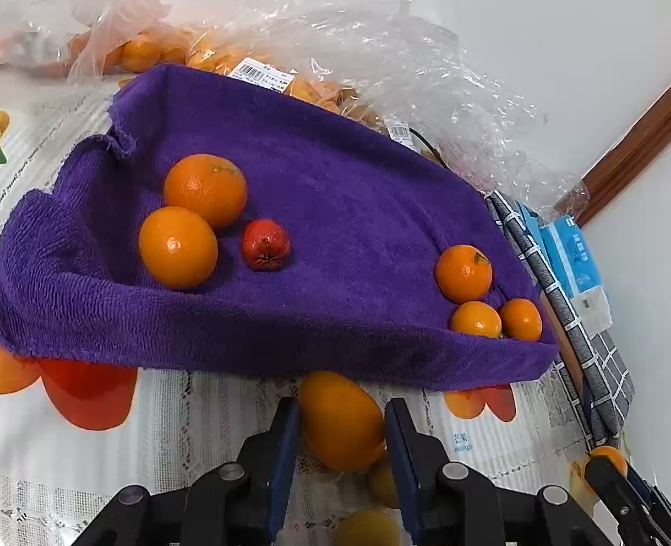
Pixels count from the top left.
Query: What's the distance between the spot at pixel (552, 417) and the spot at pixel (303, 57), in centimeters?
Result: approx. 42.2 centimeters
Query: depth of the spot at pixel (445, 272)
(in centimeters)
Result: approx. 22.8 centimeters
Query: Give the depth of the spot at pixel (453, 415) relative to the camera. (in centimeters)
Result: approx. 17.7 centimeters
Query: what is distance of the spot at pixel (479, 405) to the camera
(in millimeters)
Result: approx. 194 millimeters
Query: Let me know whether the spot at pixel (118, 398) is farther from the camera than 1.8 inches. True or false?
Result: true
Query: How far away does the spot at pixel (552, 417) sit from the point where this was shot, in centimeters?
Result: approx. 23.3 centimeters
